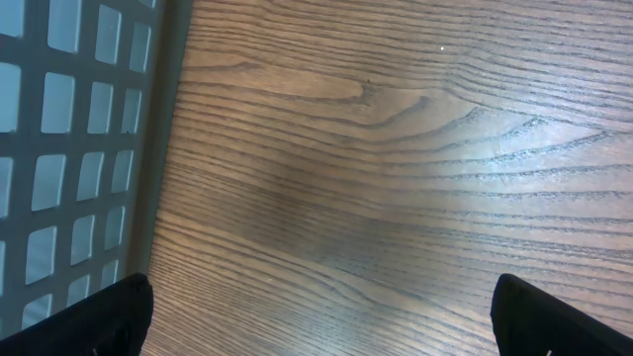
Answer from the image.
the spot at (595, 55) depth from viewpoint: 16.5 cm
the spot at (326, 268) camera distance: 21.7 cm
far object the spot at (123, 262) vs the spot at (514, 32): The spot at (123, 262)
